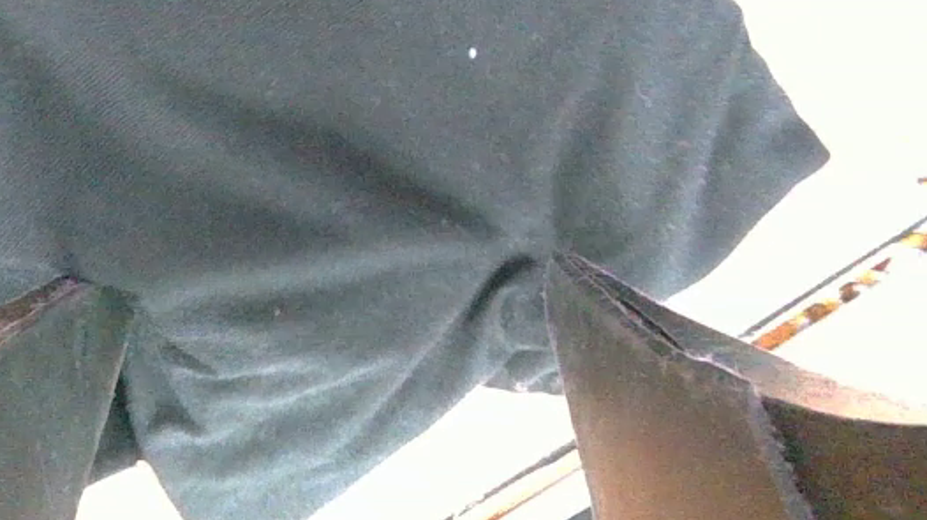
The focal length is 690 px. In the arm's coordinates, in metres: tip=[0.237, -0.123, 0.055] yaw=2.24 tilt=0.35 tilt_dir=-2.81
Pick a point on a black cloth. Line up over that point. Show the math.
Black cloth: pixel (339, 27)
Going straight down, the gripper lands at: (336, 251)
Error right in the picture ~ 0.003 m
Error up in the picture ~ 0.049 m
Picture right, in the arm's axes = (cos(yaw), sin(yaw)) = (cos(2.24), sin(2.24)) = (-0.620, 0.784)
Picture up, in the arm's axes = (-sin(yaw), cos(yaw)) = (-0.784, -0.620)
Move = error right * picture right + error up * picture up = 0.003 * (-0.620, 0.784) + 0.049 * (-0.784, -0.620) = (-0.040, -0.028) m
Target = tip + move = (0.237, -0.123) + (-0.040, -0.028) = (0.197, -0.151) m
Distance to move = sqrt((-0.040)**2 + (-0.028)**2) = 0.049 m
Lined up before the move (within 0.02 m)? 0.049 >= 0.02, so no
